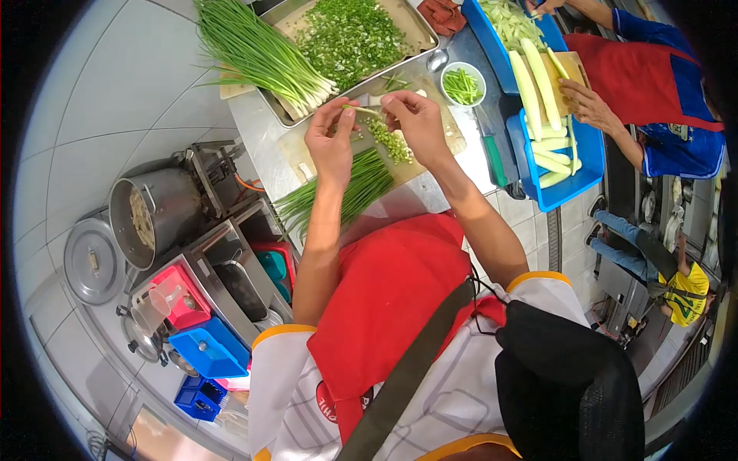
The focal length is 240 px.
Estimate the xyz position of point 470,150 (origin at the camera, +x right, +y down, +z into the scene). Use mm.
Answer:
(209, -180, 474)

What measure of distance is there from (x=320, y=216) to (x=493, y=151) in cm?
40.6

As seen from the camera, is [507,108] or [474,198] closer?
[474,198]

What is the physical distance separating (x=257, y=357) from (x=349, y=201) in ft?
1.10

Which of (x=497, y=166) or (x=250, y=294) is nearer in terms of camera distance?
(x=497, y=166)

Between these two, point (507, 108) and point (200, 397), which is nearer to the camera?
point (507, 108)

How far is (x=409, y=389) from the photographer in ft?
0.57

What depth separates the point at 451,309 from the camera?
0.29 m

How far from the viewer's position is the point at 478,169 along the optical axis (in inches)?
19.31

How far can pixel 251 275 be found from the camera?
881 millimetres

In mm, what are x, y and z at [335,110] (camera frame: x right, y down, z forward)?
(-59, -173, 303)

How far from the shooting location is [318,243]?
1.129 feet

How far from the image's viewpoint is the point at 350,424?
15.6 cm

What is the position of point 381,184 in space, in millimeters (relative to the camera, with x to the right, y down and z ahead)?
(10, -95, 476)

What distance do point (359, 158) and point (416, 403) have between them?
1.364 feet

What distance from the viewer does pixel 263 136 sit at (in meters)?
0.45

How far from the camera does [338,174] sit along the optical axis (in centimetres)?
31.6

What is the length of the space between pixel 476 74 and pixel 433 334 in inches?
18.85

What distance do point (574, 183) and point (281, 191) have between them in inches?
30.03

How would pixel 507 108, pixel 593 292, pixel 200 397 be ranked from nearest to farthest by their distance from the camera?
pixel 507 108
pixel 200 397
pixel 593 292

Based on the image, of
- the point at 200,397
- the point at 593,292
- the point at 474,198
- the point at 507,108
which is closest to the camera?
the point at 474,198

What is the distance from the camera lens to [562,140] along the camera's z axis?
0.46 m

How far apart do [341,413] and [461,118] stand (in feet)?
1.78
